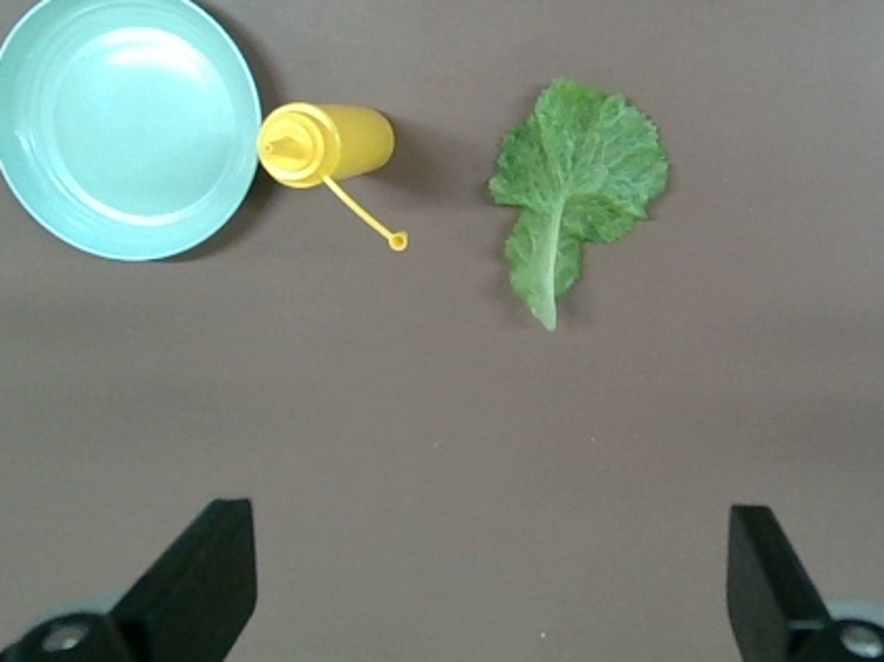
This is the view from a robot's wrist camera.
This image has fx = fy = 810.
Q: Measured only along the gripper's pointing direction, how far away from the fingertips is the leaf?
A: About 41.8 cm.
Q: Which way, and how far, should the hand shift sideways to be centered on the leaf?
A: Around 3.6 cm right.
